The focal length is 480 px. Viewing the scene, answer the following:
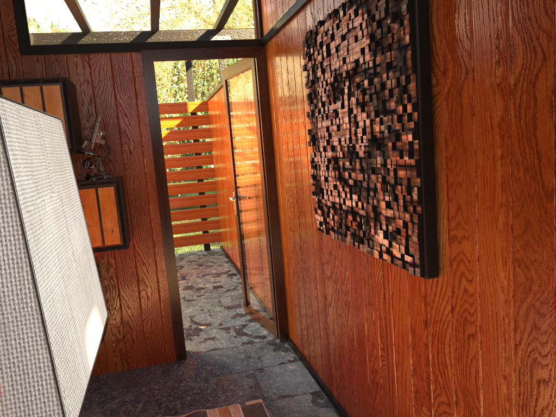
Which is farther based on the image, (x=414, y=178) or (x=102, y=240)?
(x=102, y=240)

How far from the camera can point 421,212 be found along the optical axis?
51.9 inches

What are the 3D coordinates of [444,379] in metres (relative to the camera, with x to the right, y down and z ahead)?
(0.48, 0.50, 1.40)

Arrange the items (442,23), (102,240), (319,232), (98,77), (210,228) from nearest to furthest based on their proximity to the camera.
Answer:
(442,23) < (319,232) < (102,240) < (98,77) < (210,228)

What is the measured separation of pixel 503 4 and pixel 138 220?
2.38 metres

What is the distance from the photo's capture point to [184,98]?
33.3 feet

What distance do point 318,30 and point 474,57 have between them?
0.90 m

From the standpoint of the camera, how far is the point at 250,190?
3.44 meters

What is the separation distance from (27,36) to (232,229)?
9.86 feet

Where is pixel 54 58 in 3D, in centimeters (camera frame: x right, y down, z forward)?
(-126, -85, 272)

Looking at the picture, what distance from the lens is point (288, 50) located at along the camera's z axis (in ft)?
8.29

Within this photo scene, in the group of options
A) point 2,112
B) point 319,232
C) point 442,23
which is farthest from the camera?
point 319,232

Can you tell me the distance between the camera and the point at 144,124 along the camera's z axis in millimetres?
2876

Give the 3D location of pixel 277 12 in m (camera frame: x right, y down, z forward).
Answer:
(0.00, -1.08, 2.66)

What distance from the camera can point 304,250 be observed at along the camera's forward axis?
8.71ft

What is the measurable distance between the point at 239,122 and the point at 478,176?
2492mm

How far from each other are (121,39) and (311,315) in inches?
76.1

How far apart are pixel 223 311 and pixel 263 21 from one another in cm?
225

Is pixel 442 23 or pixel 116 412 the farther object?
pixel 116 412

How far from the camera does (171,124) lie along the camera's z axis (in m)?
6.05

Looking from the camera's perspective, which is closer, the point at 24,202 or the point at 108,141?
the point at 24,202

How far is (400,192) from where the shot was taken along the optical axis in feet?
4.53

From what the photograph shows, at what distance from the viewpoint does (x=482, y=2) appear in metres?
1.07
